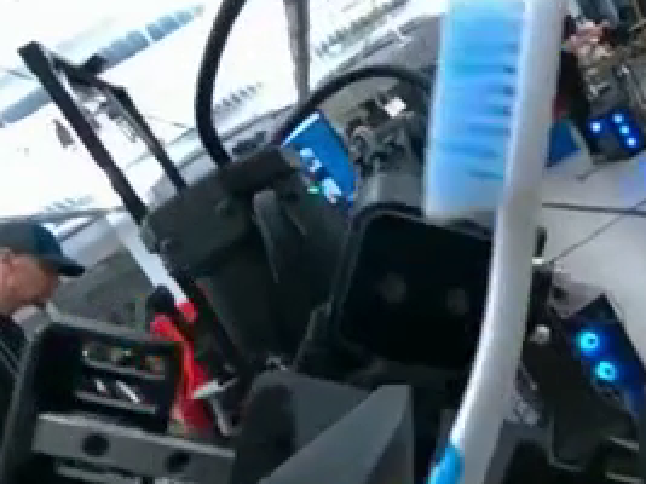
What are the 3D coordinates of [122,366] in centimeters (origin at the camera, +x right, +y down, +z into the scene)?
(-4.9, 3.2, 20.8)

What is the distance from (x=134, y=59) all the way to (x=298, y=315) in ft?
15.767

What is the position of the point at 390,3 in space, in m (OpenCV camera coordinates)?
(0.449, -1.513, 5.088)

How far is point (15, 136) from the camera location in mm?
4798

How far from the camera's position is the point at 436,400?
0.702 ft

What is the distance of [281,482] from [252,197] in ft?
0.677

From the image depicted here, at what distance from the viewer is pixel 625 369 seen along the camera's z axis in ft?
8.024

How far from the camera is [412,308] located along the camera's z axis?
218mm

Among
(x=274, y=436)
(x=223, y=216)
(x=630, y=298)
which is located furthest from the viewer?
(x=630, y=298)

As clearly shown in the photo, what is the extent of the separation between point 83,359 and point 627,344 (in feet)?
8.228

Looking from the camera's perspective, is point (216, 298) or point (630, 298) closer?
point (216, 298)

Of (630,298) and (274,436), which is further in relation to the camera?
(630,298)

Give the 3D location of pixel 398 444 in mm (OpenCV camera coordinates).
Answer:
(8, 22, 85)

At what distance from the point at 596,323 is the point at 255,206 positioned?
7.731 ft

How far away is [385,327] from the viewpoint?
220mm

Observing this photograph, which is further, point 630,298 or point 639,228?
point 639,228

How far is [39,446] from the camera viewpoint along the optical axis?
198 millimetres

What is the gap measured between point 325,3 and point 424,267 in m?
5.067

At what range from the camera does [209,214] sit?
0.277m

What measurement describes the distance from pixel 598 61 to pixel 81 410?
586.4 centimetres

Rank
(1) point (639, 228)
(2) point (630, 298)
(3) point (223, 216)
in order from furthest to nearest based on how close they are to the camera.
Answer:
(1) point (639, 228) → (2) point (630, 298) → (3) point (223, 216)

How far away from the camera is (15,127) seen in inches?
189.00

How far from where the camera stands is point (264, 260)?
0.277m
